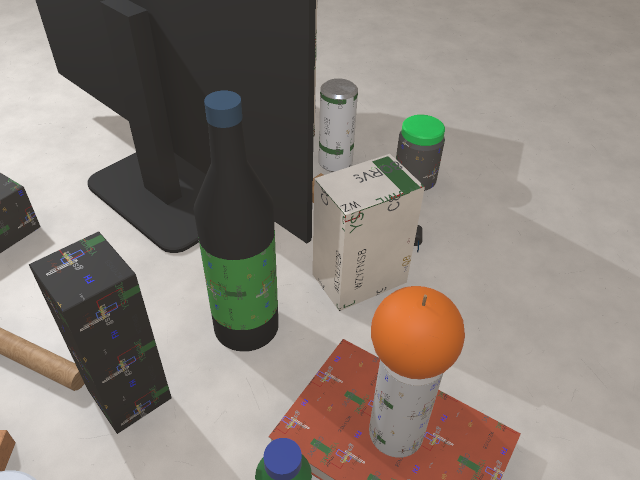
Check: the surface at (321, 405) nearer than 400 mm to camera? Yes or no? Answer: no
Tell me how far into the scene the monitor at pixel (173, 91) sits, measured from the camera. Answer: Looks like 710 mm.
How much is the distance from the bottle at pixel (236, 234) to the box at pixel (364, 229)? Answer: About 155 mm apart.
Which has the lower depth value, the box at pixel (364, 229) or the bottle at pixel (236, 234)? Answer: Should be the bottle.
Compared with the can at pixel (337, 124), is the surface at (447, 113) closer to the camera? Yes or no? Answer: no
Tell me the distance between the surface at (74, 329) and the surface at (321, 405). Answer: It's about 253 mm.
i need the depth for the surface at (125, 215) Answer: I'd say 814 mm.
